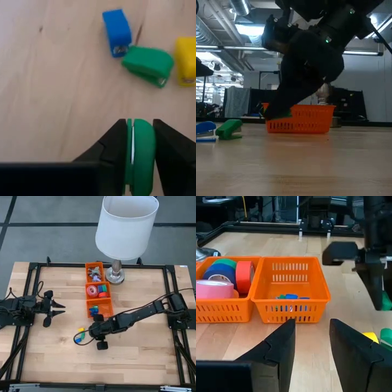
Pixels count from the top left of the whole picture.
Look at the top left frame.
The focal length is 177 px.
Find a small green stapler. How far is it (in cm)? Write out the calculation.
Location: (140, 155)
Edges: (126, 156), (155, 158)
Size in the image = √((155 − 126)² + (158 − 156)²) = 29 px
True size ≈ 1.4 cm
Depth = focal length × true size / size in the image = 177 × 1.4 / 29 = 8.5 cm
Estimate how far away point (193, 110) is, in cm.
14.0
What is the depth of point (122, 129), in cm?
8.8
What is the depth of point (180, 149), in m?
0.068
